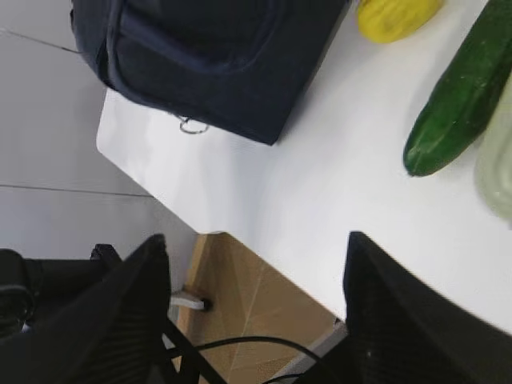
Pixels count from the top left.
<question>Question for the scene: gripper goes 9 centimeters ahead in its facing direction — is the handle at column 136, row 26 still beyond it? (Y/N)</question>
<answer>Y.</answer>
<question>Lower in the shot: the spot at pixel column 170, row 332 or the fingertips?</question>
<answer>The spot at pixel column 170, row 332.</answer>
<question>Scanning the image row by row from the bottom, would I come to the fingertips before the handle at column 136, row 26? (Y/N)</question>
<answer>Y.</answer>
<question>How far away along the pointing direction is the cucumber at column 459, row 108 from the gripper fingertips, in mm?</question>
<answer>138</answer>
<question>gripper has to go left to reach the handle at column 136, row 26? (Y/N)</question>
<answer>Y.</answer>
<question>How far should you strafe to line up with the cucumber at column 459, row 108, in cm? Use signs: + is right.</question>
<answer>+13.0</answer>
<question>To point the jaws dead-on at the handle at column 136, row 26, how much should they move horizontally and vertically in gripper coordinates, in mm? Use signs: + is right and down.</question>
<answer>[-70, -57]</answer>
